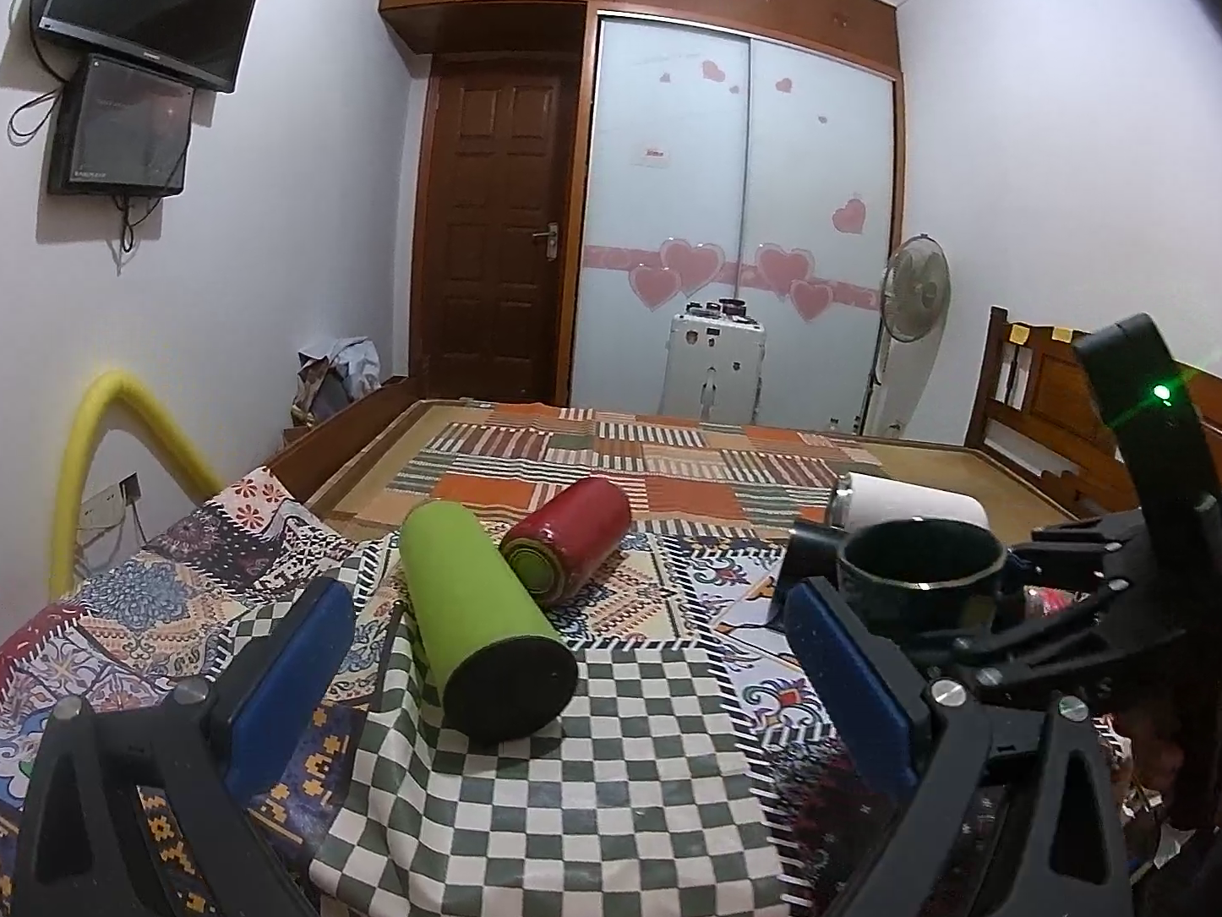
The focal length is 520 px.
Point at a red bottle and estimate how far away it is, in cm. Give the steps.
Position in the image: (571, 536)
Edge pixels: (546, 502), (596, 569)
Size in pixels = √((596 − 546)² + (569 − 502)²) = 84 px
Physical size ≈ 5.7 cm
Distance from the camera = focal length × physical size / size in pixels = 520 × 5.7 / 84 = 35.3 cm
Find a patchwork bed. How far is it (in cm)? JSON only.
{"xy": [656, 464], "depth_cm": 112.4}
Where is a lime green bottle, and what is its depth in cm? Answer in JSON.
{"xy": [478, 616], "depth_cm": 22.2}
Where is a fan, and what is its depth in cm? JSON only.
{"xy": [913, 312], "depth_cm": 163.1}
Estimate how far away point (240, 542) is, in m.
0.529
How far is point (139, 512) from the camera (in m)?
0.968
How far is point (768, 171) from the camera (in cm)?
198.6
